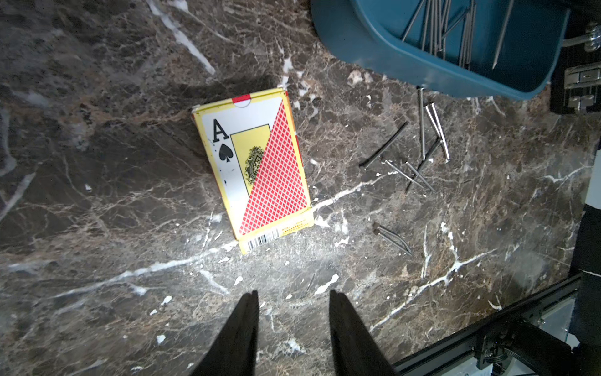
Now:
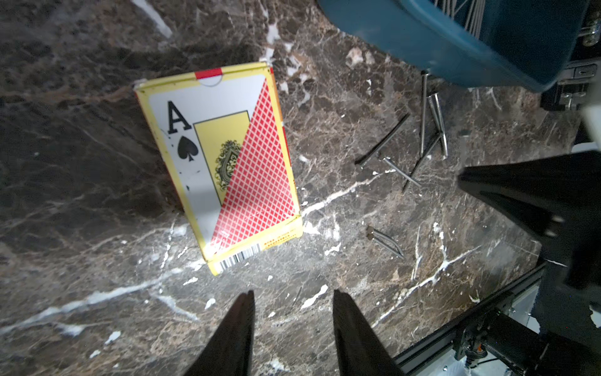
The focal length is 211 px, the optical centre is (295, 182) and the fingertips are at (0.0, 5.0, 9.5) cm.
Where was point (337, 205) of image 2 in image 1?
[344, 202]
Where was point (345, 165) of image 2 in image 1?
[350, 167]
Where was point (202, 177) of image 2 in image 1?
[235, 174]
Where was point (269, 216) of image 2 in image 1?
[286, 206]
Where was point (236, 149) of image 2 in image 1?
[260, 153]
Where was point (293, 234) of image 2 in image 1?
[306, 223]
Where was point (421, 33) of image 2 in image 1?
[404, 60]
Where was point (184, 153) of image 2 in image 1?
[223, 156]
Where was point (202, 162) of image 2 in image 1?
[236, 163]
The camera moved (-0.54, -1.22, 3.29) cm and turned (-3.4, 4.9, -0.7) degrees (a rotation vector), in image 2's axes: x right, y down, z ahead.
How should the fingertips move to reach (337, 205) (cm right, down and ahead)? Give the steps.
Match in image 1: (344, 202)
Lens distortion: small
With the camera's turn undone = (344, 202) rotated by (3.4, -4.9, 0.7) degrees = (325, 190)
Disparity in y = 190 - 205 = -15 px
Pixels from centre = 190 - 182 = 8 px
Depth = (focal length · move down - pixels from centre · move ahead) / disparity = (211 · (-1.22) - 8 · 3.29) / (-15) = (-257.42 - 26.32) / (-15) = -283.74 / (-15) = 18.9 cm
Right of the camera ≈ 3.8 cm
Down from the camera ≈ 1.9 cm
From the fingertips = (right, down, depth) - fingertips = (3.8, 1.9, 18.9) - (0.0, 5.0, 9.5) = (3.8, -3.1, 9.4) cm
Would closing now pinch that exact spot? no
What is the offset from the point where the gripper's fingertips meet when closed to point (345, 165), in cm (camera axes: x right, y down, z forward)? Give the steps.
Match in image 1: (350, 167)
Lens distortion: small
With the camera's turn undone = (350, 167) rotated by (3.4, -4.9, 0.7) degrees = (332, 155)
Disparity in x = 332 - 345 = -13 px
Pixels from centre = 332 - 295 = 37 px
Depth = (focal length · move right - pixels from centre · move ahead) / disparity = (211 · (-0.54) - 37 · 3.29) / (-13) = (-113.94 - 121.73) / (-13) = -235.67 / (-13) = 18.1 cm
Right of the camera = (x - centre x) · depth / focal length = (345 - 295) · 18.1 / 211 = 4.3 cm
Down from the camera = (y - centre y) · depth / focal length = (165 - 182) · 18.1 / 211 = -1.5 cm
From the fingertips = (right, down, depth) - fingertips = (4.3, -1.5, 18.1) - (0.0, 5.0, 9.5) = (4.3, -6.5, 8.6) cm
Would closing now pinch that exact spot? no
